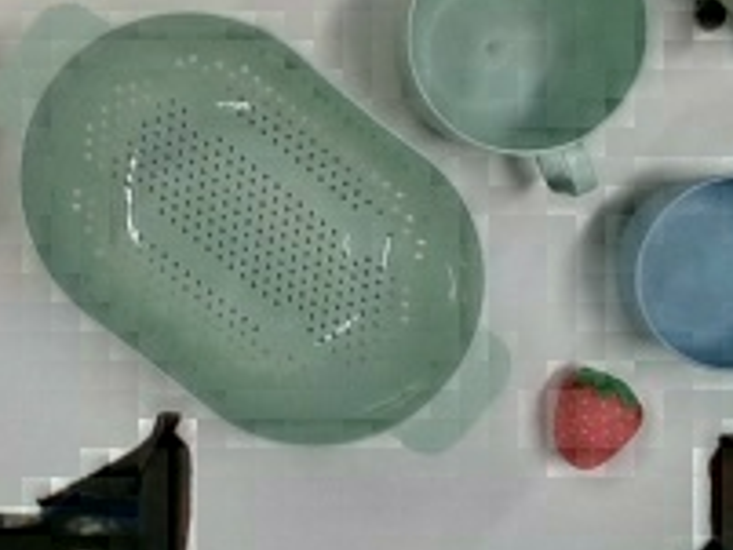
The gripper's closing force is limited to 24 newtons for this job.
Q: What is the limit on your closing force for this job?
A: 24 newtons
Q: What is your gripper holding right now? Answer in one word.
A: Nothing
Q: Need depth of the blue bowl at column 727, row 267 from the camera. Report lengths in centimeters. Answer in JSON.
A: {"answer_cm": 64.8}
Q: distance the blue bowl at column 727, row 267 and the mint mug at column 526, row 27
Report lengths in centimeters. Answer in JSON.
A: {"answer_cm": 17.2}
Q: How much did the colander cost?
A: I can't tell from the photo.
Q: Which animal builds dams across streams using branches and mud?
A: The beaver
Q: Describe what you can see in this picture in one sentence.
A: A green oval colander, a green mug, a blue round container and a red strawberry are on a pale surface, with dark gripper parts at the bottom edges.
